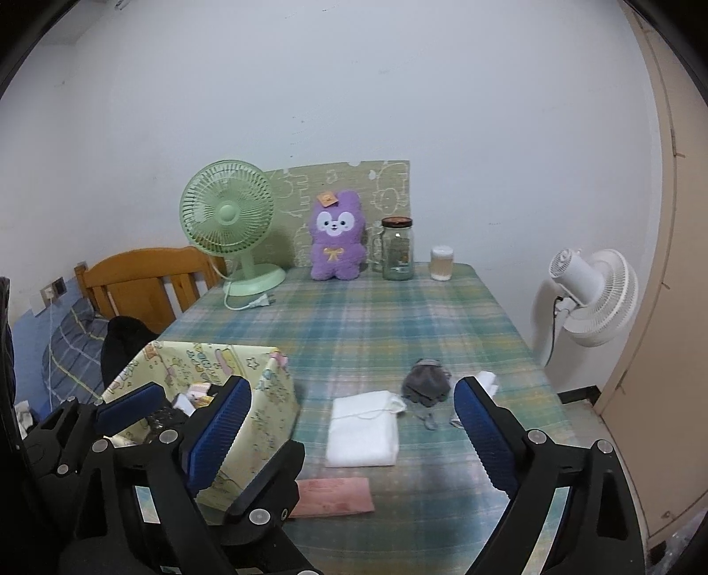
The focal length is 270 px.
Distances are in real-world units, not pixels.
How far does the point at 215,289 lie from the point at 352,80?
66.2 centimetres

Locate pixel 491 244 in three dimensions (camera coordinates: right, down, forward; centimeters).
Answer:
(39.3, -16.8, 68.4)

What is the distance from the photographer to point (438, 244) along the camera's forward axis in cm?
70.3

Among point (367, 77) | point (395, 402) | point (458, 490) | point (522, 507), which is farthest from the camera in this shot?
point (367, 77)

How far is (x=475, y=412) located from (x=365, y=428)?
0.192m

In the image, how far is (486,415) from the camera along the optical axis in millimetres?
81

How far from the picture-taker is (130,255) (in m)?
0.763

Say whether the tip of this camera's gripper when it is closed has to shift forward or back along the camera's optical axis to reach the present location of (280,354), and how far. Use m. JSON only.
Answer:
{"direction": "forward", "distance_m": 0.139}

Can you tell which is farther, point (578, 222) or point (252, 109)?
point (578, 222)

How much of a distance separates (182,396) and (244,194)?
0.406 metres

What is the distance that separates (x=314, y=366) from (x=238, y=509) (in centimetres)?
32.8

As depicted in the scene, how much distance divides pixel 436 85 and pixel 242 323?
73.3 cm

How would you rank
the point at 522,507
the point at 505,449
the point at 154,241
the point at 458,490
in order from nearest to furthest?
the point at 522,507 → the point at 505,449 → the point at 458,490 → the point at 154,241

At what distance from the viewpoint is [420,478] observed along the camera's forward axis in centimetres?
22.2

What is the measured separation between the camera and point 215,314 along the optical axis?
55.3 centimetres

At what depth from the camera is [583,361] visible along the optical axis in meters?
0.852

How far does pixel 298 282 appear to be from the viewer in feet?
2.203

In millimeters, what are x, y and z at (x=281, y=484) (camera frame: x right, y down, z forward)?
(-27, 68, 85)

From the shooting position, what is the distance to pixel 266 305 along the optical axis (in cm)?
57.3

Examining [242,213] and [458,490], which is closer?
[458,490]

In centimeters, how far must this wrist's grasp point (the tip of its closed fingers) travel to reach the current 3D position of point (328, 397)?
22.3

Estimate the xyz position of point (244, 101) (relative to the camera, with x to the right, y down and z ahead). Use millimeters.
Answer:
(-290, -552, 547)

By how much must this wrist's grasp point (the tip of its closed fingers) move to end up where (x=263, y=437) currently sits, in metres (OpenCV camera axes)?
(-0.077, 0.077, 0.077)

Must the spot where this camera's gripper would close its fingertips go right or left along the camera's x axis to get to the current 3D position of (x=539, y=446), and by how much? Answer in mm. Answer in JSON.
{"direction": "right", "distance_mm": 55}

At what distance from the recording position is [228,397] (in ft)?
0.303

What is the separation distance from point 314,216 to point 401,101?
14.82 inches
